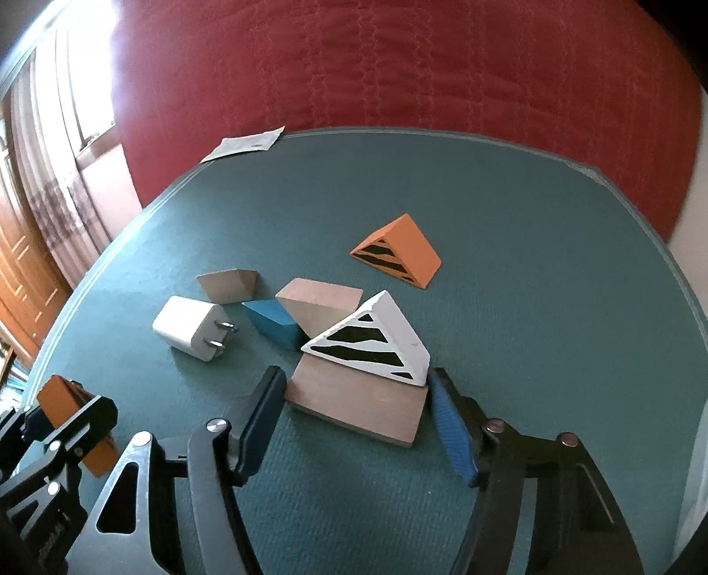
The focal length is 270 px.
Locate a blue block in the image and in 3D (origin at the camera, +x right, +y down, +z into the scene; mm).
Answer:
(272, 323), at (-40, 11, 131)

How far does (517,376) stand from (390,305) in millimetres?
80

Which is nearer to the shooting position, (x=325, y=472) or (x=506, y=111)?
(x=325, y=472)

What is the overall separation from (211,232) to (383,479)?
250mm

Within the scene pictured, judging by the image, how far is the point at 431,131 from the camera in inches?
15.63

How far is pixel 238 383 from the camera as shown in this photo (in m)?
0.132

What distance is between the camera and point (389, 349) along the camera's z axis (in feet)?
0.342

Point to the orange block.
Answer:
(67, 407)

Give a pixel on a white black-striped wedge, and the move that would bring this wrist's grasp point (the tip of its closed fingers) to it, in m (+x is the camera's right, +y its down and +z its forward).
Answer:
(376, 341), offset (0.008, -0.021, -0.024)

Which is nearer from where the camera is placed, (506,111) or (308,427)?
(308,427)

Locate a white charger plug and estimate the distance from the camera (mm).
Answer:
(190, 327), 125 mm

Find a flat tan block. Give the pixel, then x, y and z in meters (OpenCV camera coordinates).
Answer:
[359,405], at (0.002, 0.041, 0.104)

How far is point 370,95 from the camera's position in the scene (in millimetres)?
394

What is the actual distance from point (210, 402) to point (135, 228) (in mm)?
324

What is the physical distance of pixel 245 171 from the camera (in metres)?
0.344

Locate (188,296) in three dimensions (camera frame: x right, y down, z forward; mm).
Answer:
(-123, -4, 177)

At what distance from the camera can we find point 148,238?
25.7 centimetres

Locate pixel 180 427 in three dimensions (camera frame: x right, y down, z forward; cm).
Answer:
(-9.4, 6.9, 11.6)

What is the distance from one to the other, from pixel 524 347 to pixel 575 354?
3.7 centimetres

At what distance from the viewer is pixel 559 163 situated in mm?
327

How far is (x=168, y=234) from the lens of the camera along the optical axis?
25.4cm

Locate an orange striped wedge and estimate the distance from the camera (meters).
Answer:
[398, 252], 0.153 meters
